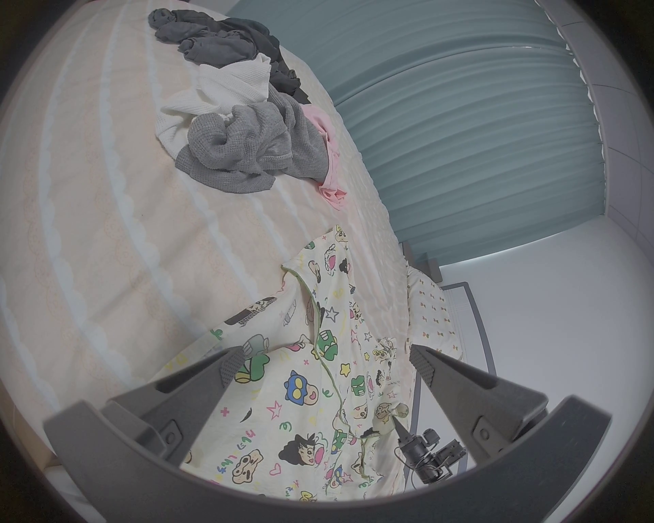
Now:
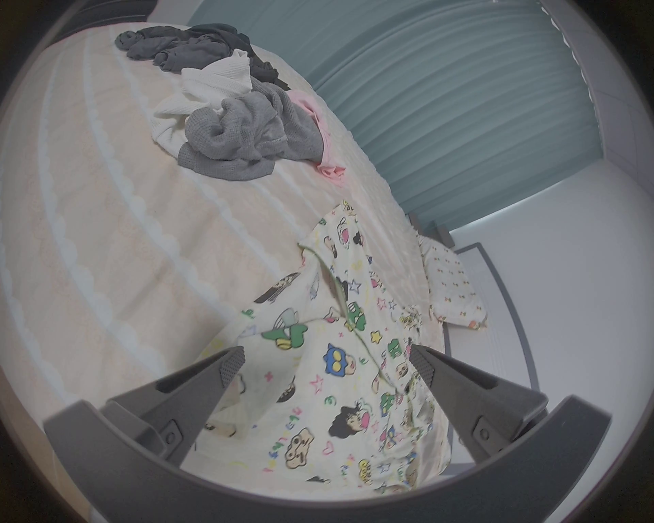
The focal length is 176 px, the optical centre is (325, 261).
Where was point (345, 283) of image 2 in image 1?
[323, 310]
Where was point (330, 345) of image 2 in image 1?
[293, 372]
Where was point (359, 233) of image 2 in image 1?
[346, 260]
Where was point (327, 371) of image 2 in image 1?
[286, 397]
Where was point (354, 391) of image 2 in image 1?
[311, 422]
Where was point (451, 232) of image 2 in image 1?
[440, 267]
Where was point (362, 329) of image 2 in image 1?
[330, 359]
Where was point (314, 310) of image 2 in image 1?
[285, 336]
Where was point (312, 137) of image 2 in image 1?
[319, 158]
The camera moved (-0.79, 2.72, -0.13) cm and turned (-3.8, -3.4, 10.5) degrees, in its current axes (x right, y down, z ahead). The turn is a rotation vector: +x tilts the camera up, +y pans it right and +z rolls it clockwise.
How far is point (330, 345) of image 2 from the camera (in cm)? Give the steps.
Match in image 1: (293, 372)
Lens distortion: too large to triangulate
Depth ≈ 22.1 cm
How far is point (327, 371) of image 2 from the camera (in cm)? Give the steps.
Match in image 1: (286, 397)
Lens distortion: too large to triangulate
Depth ≈ 20.2 cm
